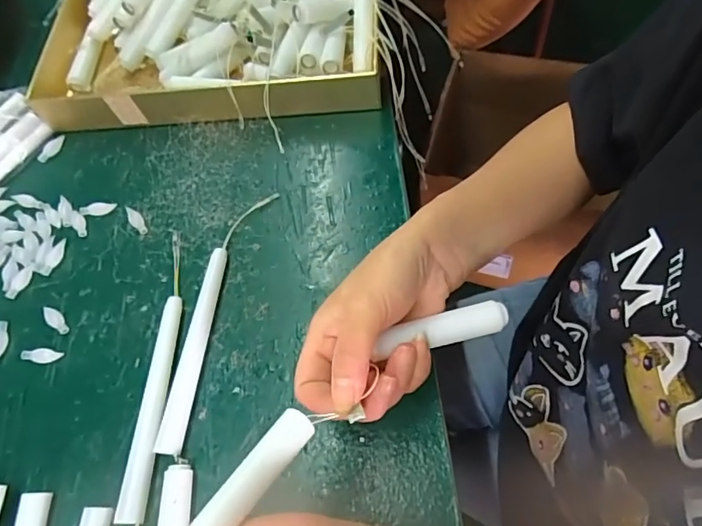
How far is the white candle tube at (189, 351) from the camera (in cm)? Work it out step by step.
Edge pixels: (224, 248), (166, 454)
Physical span ≈ 15.4 cm
Apparent span = √((224 − 166)² + (454 − 248)²) = 214 px
Focal length ≈ 500 px
Depth = focal length × physical span / apparent span = 500 × 15.4 / 214 = 36.0 cm
